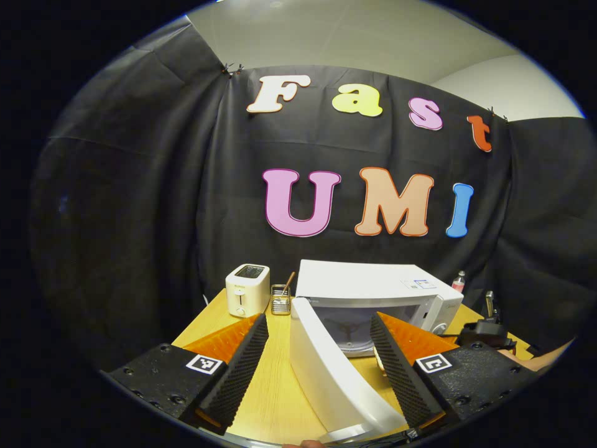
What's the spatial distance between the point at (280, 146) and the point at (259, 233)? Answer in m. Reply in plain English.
The vector from the point at (280, 146) to the point at (259, 233) has a length of 0.410m.
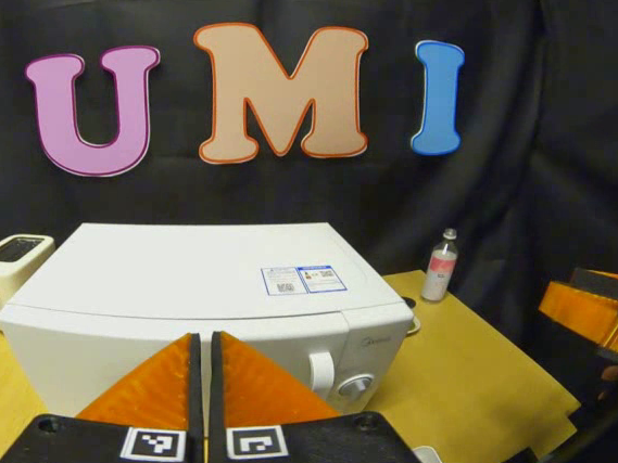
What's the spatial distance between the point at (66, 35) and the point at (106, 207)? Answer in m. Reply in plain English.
The vector from the point at (66, 35) to the point at (106, 207) has a length of 0.430m.
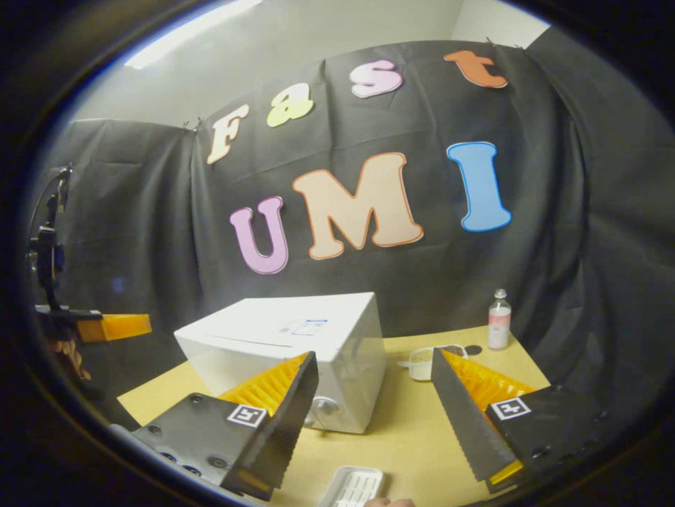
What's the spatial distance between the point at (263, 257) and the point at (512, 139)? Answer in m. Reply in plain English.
The vector from the point at (263, 257) to the point at (512, 139) has a length of 1.033m.
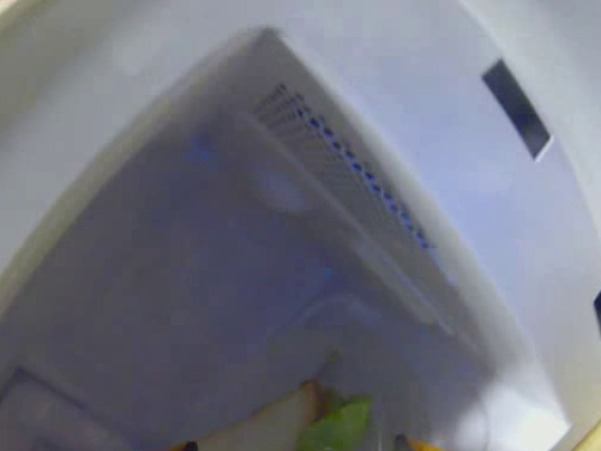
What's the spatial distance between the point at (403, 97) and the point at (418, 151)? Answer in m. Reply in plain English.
The vector from the point at (403, 97) to the point at (418, 151) has a length of 0.013m.
